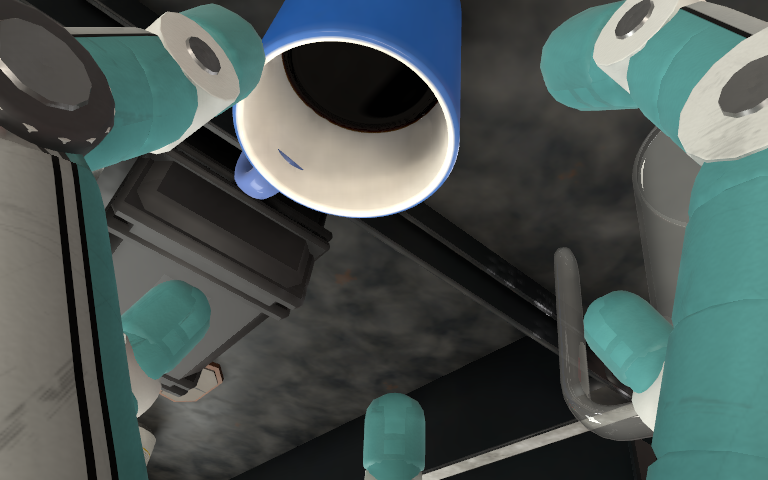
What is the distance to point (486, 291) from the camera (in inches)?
14.23

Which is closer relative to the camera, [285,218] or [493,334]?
[285,218]

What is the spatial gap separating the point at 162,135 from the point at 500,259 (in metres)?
0.315

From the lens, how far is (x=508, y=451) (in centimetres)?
277.2

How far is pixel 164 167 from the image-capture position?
318mm

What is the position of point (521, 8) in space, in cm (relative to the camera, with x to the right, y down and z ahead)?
(6.1, -10.3, 26.1)

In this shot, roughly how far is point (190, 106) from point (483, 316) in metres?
0.463

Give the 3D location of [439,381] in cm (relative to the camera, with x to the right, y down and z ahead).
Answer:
(5.7, 14.6, 60.5)

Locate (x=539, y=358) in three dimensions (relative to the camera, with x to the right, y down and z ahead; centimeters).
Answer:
(13.5, 10.3, 50.8)

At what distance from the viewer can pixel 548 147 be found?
0.313 m

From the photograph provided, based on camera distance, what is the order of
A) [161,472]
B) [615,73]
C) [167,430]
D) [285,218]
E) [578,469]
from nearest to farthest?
[615,73] < [285,218] < [578,469] < [167,430] < [161,472]

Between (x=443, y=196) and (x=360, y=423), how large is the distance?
0.417m

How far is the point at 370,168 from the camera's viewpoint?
249 millimetres

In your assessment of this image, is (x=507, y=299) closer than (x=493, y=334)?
Yes

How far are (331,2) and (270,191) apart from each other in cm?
8.2

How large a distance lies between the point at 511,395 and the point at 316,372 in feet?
0.721

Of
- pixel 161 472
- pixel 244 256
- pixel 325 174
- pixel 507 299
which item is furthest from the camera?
pixel 161 472

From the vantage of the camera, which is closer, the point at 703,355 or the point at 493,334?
the point at 703,355

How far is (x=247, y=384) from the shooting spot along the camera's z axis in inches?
26.39

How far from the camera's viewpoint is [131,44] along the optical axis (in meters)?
0.076

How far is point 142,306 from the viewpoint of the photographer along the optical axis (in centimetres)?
14.4

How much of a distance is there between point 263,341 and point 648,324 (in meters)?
0.503

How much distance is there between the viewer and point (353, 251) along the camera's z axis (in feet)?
1.579
